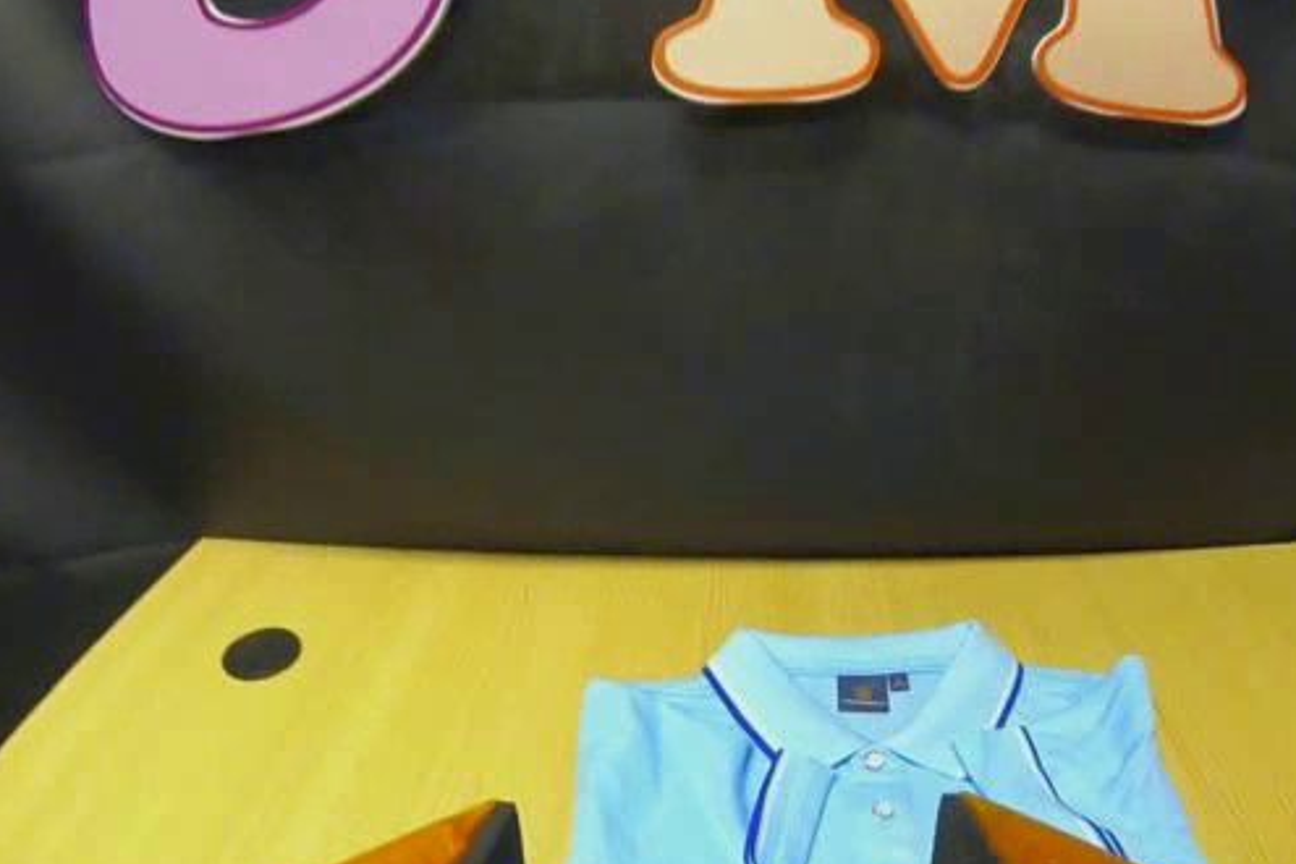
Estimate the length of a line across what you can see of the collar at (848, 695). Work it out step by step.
True size ≈ 15.1 cm
Opposite edges: (727, 701), (1020, 688)
Size in the image = √((1020 - 727)² + (701 - 688)²) = 293 px
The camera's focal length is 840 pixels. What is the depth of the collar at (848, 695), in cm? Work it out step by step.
Depth = focal length × true size / size in the image = 840 × 15.1 / 293 = 43.3 cm
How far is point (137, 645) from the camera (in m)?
0.429
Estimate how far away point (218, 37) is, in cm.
32.6
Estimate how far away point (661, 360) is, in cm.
45.9
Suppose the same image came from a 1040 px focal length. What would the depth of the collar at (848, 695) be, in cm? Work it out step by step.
Depth = focal length × true size / size in the image = 1040 × 15.1 / 293 = 53.6 cm
